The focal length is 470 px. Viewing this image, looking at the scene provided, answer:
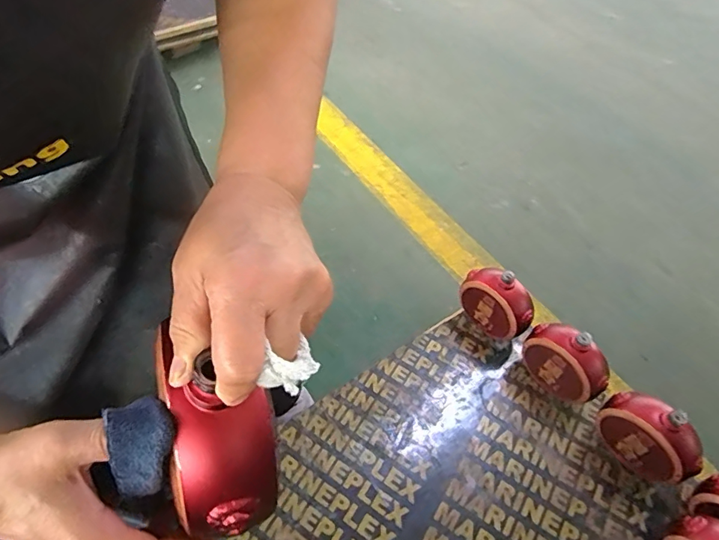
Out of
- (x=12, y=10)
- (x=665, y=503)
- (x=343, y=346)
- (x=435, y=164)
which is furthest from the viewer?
(x=435, y=164)

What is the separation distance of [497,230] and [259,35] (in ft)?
3.735

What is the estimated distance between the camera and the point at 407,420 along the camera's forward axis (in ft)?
2.824

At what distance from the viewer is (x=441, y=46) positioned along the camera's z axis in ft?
6.027

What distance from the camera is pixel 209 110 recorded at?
74.0cm

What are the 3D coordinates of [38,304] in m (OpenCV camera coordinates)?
(-0.324, 0.035, 0.450)

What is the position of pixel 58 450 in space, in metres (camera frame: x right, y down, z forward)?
(-0.147, 0.088, 0.218)

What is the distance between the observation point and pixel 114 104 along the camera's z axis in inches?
10.40

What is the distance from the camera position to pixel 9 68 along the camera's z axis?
18.2 centimetres

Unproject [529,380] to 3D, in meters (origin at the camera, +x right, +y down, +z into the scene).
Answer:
(0.314, 0.206, 0.917)

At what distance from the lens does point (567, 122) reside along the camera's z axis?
167.1 centimetres

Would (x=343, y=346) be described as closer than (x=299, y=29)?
No

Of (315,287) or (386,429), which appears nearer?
(315,287)

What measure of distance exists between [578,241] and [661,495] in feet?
2.195

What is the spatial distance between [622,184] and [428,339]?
93.8 cm

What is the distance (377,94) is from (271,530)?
139.8 centimetres

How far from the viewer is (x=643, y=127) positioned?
1.685 m

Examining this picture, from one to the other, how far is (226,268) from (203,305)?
0.091ft

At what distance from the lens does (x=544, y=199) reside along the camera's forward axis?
4.557 feet

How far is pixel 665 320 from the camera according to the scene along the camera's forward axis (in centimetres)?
121.7

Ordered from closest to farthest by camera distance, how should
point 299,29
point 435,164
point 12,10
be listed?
point 12,10 → point 299,29 → point 435,164

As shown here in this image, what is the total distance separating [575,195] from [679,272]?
0.328 m

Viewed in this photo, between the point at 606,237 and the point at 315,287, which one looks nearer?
the point at 315,287
